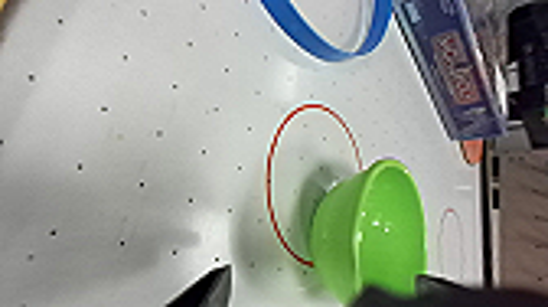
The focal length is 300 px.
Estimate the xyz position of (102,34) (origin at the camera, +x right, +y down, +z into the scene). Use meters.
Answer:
(-0.074, -0.052, 0.128)

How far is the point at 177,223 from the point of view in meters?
0.144

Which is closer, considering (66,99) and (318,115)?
(66,99)

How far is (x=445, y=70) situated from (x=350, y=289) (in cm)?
34.7

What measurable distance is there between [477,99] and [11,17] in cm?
48.2

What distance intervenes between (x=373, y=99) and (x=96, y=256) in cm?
27.3

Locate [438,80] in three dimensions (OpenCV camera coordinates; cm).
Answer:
(22.6, -10.1, 40.6)

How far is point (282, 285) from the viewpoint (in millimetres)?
191

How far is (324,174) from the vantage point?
0.769 feet

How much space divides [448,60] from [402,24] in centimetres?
7.7

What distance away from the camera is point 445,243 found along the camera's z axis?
1.404ft

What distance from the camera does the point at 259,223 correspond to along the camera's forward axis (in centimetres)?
18.2

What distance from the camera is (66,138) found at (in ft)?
0.378

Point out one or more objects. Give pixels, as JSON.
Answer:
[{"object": "red printed ring", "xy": [278, 187]}]

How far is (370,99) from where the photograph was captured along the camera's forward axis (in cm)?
29.9

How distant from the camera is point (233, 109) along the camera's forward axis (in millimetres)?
175

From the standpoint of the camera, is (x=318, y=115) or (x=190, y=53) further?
(x=318, y=115)

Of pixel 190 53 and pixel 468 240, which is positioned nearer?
pixel 190 53
